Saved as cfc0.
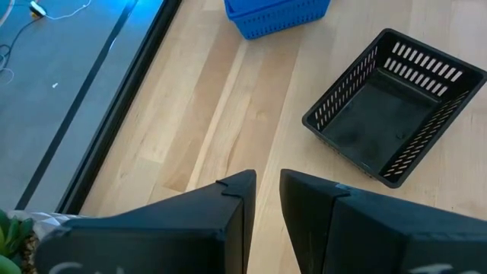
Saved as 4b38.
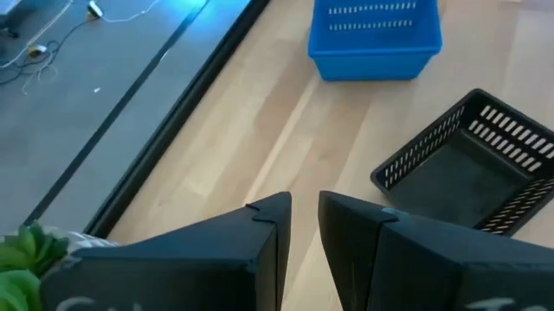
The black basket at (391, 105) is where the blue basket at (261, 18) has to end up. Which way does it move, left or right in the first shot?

Right.

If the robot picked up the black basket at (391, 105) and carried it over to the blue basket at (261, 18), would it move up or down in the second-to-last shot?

Up.

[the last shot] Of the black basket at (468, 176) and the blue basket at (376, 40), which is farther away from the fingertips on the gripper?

The blue basket.

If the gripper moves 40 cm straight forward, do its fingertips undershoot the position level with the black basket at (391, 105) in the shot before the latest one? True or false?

False.

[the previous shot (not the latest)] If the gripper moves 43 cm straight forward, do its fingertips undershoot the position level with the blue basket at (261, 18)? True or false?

False.

